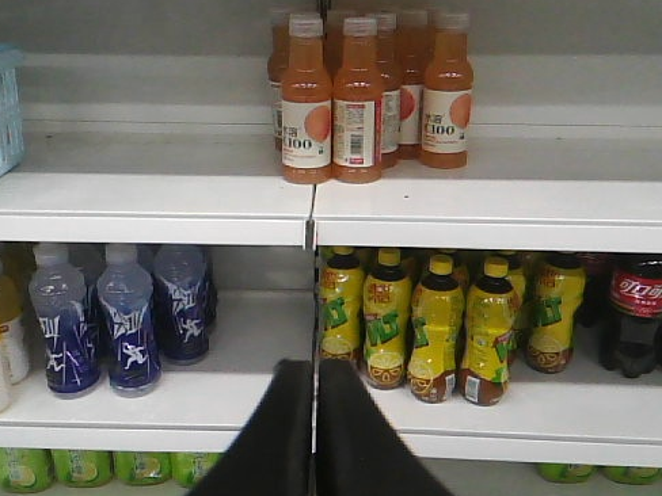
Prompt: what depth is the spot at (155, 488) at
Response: It's about 1117mm away.

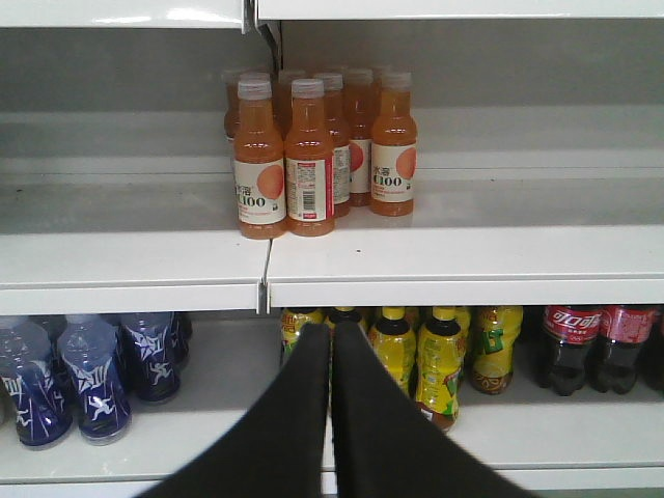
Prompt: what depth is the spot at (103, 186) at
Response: It's about 858mm away.

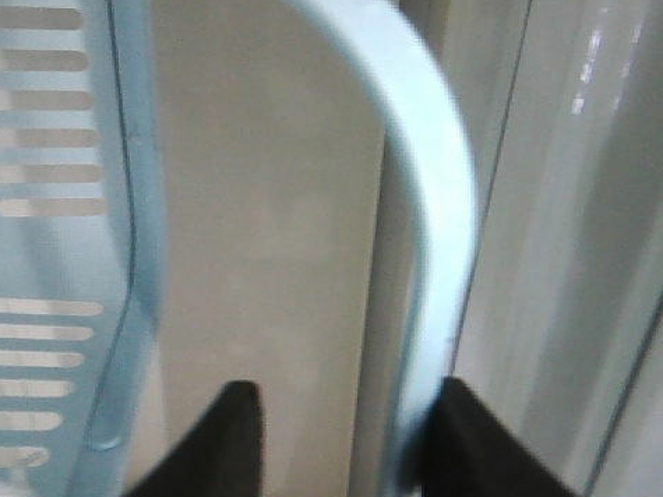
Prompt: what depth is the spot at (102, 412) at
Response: It's about 263mm away.

